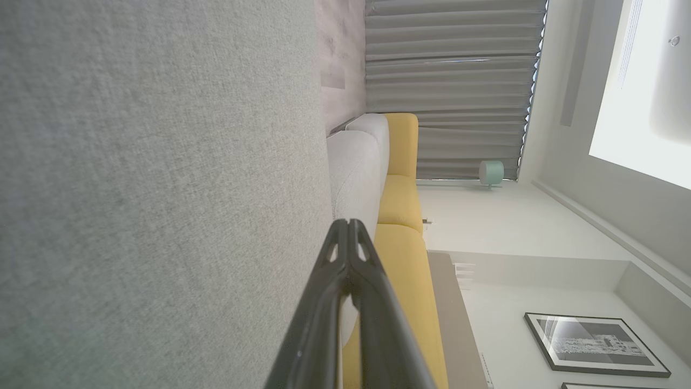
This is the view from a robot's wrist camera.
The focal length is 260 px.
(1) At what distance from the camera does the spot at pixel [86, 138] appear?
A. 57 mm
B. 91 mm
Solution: B
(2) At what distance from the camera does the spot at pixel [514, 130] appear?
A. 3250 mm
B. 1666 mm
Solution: A
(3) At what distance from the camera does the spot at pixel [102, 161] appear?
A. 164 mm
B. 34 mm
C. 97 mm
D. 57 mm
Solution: C
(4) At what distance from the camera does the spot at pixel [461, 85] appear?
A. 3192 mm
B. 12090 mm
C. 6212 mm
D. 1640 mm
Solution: A
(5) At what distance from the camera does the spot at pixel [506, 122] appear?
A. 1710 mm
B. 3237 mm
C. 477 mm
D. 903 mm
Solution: B
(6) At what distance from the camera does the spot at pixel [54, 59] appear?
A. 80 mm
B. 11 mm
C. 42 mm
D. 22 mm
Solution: A
